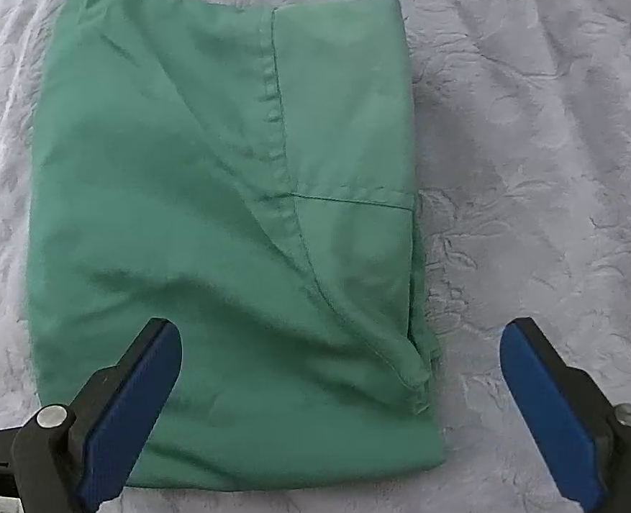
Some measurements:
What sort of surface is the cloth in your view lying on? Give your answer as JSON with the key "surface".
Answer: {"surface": "a pale greyish-lilac fabric cover with a raised leaf or floral pattern"}
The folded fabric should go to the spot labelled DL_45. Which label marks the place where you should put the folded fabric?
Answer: The folded fabric should go to the spot labelled DL_45.
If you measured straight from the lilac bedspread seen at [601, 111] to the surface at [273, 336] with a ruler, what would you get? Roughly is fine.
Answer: 238 millimetres
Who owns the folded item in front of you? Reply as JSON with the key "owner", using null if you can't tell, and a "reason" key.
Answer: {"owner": null, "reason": "The photo can't show who owns it."}
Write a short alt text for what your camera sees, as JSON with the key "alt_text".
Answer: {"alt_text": "A folded piece of green fabric with visible seams, with a gripper's two dark fingers with blue pads at the lower edges of the view."}
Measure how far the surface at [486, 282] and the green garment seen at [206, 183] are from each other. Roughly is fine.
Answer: 157 millimetres
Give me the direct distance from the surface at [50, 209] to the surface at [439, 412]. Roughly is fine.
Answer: 243 millimetres
